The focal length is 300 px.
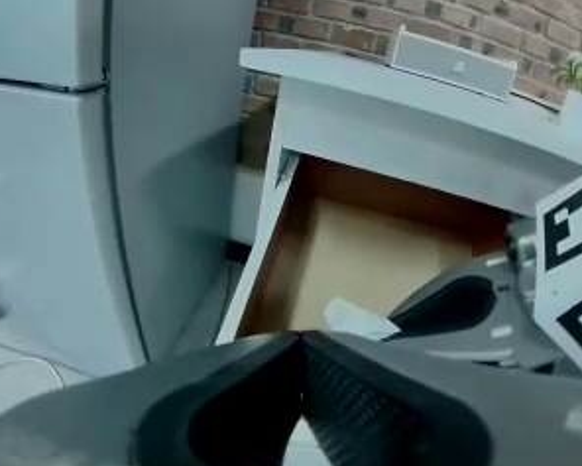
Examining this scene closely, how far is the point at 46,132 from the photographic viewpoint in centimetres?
25.0

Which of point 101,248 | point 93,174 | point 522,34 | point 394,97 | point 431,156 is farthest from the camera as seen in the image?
point 522,34

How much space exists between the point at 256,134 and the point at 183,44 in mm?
466

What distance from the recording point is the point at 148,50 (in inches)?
11.69

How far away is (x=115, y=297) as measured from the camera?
392 millimetres

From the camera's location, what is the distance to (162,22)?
0.30 m

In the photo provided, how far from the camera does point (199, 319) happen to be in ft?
2.82

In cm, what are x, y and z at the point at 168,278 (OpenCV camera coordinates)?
(-25.4, 9.9, 59.7)

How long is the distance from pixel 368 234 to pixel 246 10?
542 mm

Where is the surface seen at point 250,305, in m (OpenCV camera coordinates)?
(-0.038, 0.069, 0.281)

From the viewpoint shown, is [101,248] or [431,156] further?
[101,248]

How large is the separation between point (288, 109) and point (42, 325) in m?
0.67

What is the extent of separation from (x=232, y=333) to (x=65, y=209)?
0.25 metres

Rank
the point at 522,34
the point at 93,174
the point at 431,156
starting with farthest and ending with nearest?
the point at 522,34, the point at 93,174, the point at 431,156

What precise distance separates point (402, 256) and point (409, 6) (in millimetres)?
605

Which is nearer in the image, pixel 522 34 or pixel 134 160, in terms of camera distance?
pixel 134 160

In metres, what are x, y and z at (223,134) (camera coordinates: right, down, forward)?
(-0.164, -0.233, 0.671)

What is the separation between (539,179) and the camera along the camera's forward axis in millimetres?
222

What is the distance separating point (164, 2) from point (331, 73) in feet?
0.89

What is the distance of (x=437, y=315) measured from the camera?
8.68 inches

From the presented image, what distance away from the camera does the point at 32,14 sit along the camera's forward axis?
179 millimetres

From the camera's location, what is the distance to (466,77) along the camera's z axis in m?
0.45
